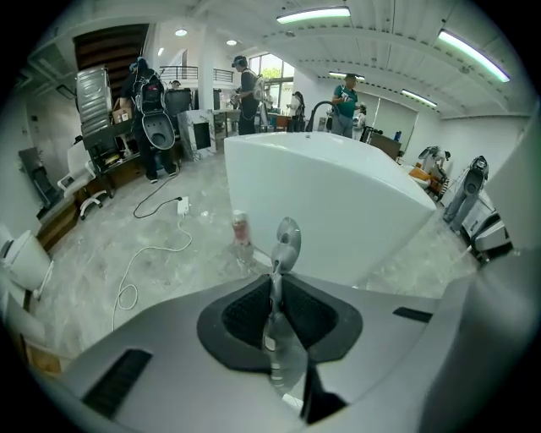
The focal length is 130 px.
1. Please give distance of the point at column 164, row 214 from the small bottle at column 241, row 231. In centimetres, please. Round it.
approx. 78 cm
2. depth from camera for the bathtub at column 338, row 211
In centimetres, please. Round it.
approx. 35 cm
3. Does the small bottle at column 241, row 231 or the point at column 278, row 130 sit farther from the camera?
the point at column 278, row 130
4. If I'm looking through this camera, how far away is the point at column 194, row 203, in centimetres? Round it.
approx. 103 cm
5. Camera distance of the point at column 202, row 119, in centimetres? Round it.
approx. 160 cm
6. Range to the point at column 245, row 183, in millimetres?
approx. 517 mm
